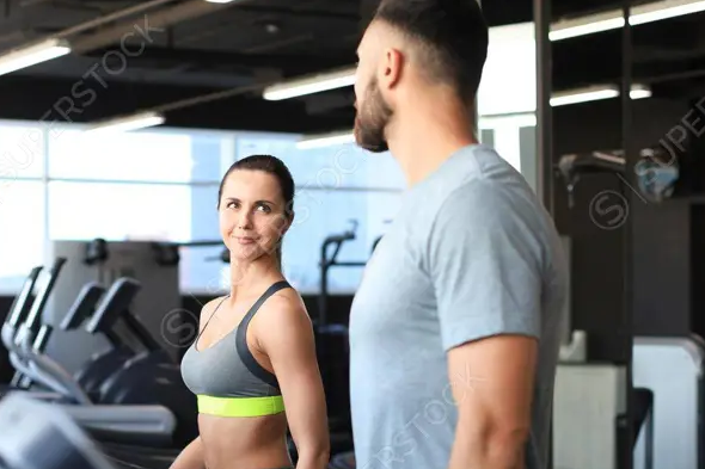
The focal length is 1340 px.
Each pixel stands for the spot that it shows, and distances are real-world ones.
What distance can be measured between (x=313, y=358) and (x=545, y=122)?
306cm

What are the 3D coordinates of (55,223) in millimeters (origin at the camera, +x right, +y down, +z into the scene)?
(-2853, -102, 12904)

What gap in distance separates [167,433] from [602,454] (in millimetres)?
2025

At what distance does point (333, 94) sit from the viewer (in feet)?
47.0

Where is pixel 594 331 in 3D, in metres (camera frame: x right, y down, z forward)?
(1.05, 0.42, 5.75)

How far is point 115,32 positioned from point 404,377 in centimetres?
939

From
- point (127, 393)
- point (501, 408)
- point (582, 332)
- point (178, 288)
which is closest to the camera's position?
point (501, 408)

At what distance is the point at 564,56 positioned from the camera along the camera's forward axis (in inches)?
244

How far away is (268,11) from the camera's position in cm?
1119

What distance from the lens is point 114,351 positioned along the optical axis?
28.1ft

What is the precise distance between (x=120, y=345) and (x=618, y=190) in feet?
12.5

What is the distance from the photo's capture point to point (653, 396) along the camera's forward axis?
20.2 feet

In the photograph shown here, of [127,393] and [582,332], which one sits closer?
[582,332]

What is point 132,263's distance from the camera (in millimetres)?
9198

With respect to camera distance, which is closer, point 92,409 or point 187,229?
point 92,409

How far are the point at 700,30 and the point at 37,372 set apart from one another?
6.54 meters

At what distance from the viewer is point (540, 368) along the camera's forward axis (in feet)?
4.93

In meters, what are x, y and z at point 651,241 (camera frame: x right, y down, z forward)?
(3.03, 0.07, 13.47)

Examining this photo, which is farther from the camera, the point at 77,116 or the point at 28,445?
the point at 77,116

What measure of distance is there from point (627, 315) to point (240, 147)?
9466 mm

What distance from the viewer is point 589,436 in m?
5.46

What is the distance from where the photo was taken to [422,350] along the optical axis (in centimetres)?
149

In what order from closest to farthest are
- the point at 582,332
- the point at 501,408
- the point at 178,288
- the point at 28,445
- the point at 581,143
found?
1. the point at 28,445
2. the point at 501,408
3. the point at 582,332
4. the point at 178,288
5. the point at 581,143
